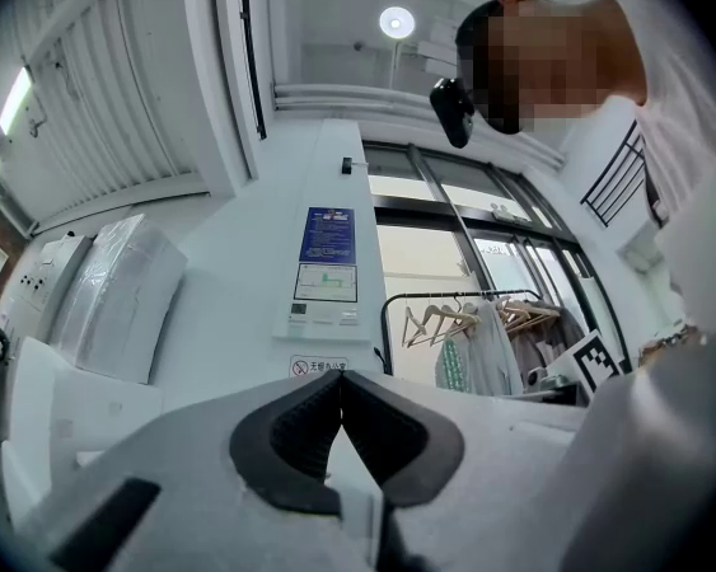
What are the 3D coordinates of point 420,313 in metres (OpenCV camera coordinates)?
(0.310, 0.137, 0.940)

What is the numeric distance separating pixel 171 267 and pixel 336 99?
334.6 centimetres

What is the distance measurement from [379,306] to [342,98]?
3.399m

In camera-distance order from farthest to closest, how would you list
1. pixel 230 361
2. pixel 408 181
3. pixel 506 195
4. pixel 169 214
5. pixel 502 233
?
pixel 506 195
pixel 408 181
pixel 502 233
pixel 169 214
pixel 230 361

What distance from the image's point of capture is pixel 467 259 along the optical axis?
1.646 meters

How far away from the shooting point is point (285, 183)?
4.485 feet

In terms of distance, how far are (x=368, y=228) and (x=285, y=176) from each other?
3.062 feet

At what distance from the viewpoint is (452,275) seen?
1577 mm

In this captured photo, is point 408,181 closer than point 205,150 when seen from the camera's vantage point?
No

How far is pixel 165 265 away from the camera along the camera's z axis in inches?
26.45

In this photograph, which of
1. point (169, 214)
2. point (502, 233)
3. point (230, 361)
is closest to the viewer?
point (230, 361)

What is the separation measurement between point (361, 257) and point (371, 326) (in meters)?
0.385

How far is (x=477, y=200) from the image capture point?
2517 mm

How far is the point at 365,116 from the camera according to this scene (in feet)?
8.343

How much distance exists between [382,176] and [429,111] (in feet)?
5.536

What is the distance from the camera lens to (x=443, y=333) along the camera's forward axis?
99.5 centimetres

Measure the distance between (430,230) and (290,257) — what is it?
144.7 cm

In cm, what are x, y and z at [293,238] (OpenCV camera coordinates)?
(-37.2, -27.6, 104.5)

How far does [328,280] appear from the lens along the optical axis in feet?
3.059

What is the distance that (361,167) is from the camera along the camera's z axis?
159.2 cm

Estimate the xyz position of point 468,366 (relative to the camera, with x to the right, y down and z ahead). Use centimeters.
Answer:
(50.2, 36.5, 78.5)

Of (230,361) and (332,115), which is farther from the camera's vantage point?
(332,115)

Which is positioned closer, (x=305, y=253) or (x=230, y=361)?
(x=230, y=361)
